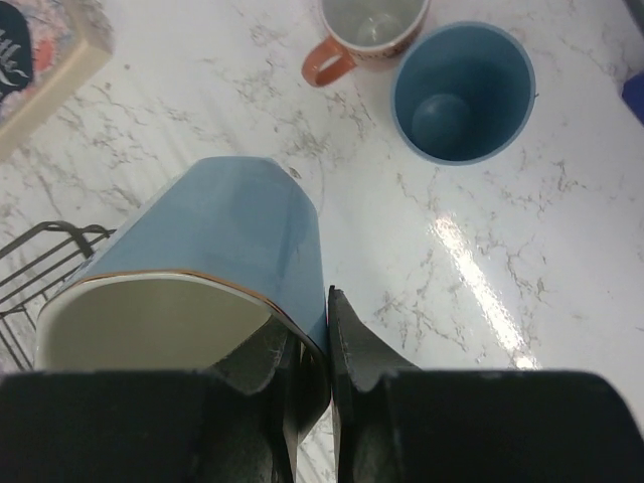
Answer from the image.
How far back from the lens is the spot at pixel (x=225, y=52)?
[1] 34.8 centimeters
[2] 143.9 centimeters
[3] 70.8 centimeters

1

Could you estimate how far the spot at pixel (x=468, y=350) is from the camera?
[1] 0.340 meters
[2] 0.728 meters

1

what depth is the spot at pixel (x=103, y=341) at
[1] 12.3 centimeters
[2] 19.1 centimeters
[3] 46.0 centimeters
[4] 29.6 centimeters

1

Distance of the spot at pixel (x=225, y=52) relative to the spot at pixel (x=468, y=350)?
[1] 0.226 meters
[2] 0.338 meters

2

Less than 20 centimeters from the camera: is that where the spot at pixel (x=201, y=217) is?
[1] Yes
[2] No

1

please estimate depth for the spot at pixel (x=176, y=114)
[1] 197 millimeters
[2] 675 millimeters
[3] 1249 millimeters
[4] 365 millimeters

4

